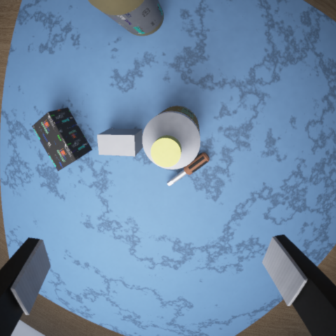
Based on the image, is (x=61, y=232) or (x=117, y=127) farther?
(x=61, y=232)

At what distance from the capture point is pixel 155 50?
308 millimetres

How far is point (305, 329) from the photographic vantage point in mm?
1613

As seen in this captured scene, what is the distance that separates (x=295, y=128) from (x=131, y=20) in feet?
0.99

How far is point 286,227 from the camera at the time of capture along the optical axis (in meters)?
0.39

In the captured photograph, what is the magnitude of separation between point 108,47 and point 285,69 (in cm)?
29.6

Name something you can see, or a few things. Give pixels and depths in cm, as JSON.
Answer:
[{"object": "screwdriver", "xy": [191, 167], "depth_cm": 35.1}, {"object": "box", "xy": [61, 137], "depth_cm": 31.4}, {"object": "block", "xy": [120, 142], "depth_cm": 31.7}, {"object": "bottle", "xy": [168, 145], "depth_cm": 20.6}]

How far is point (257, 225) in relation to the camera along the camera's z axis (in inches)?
15.58

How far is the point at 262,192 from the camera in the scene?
0.37 metres

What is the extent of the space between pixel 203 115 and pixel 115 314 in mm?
669

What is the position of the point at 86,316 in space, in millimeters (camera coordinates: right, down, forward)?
(-287, 575, 637)

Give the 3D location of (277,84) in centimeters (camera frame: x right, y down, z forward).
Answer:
(18.3, -13.3, 30.1)

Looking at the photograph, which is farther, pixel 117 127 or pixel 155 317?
pixel 155 317

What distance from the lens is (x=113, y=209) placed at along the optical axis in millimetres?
426

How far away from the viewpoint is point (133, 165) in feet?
1.26

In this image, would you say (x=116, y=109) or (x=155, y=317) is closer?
(x=116, y=109)

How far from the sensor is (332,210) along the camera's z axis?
36.2 cm

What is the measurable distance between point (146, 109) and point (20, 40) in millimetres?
316
